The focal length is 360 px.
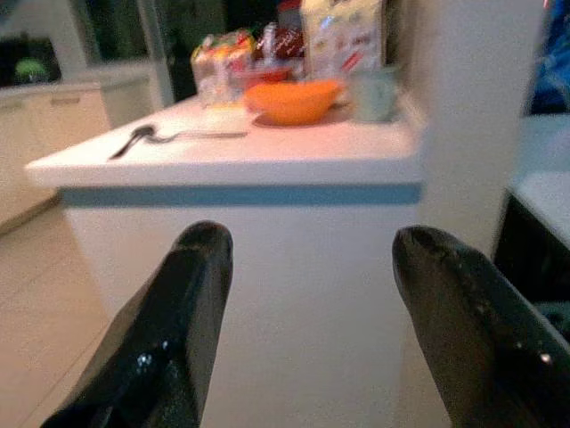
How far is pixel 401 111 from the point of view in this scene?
1.884ft

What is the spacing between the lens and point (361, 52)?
69.4 cm

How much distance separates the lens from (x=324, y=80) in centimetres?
70.4

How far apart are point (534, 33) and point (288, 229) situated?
1.155 feet

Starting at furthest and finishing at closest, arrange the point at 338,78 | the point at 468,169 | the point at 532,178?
the point at 338,78
the point at 532,178
the point at 468,169

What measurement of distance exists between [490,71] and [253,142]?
1.051 feet

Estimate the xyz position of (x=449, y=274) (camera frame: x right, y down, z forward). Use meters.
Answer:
(0.033, 0.013, 0.072)

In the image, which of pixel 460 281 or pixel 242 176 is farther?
pixel 242 176

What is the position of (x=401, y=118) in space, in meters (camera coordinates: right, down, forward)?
(0.183, -0.145, 0.568)

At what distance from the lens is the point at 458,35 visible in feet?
1.171

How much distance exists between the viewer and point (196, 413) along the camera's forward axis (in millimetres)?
69

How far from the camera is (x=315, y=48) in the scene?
706 millimetres

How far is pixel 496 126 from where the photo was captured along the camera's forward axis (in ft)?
1.280

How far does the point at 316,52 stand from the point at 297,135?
247 millimetres

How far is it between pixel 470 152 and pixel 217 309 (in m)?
0.407

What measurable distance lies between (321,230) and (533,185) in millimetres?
312

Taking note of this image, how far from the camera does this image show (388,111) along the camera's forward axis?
0.582m

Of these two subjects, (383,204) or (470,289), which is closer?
(470,289)

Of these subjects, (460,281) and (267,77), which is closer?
(460,281)

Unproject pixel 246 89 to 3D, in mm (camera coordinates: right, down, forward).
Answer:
(-83, -253, 758)

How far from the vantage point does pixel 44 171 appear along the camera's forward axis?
0.530m

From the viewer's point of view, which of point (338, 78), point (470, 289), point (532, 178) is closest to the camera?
point (470, 289)

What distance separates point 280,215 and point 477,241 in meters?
0.260
